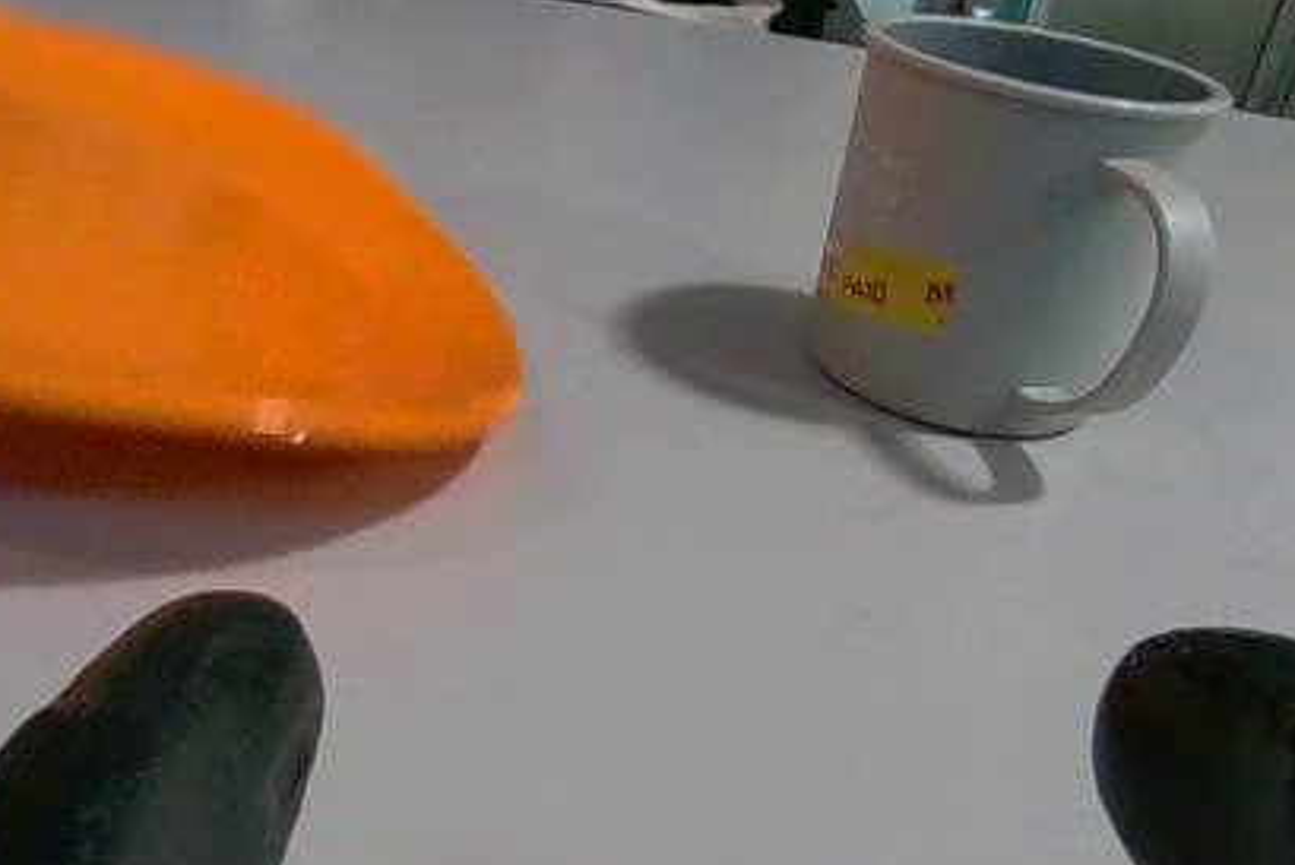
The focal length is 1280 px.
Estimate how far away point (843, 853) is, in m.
0.169
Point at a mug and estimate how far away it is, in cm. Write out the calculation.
Pixel: (1002, 293)
Edges: (838, 196), (1210, 273)
Size in pixels = sqrt((1210 - 838)^2 + (273 - 196)^2) = 380 px
True size: about 8.2 cm
Depth = focal length * true size / size in pixels = 1280 * 8.2 / 380 = 27.6 cm
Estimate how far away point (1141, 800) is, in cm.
9.7
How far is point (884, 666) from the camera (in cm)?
20.6
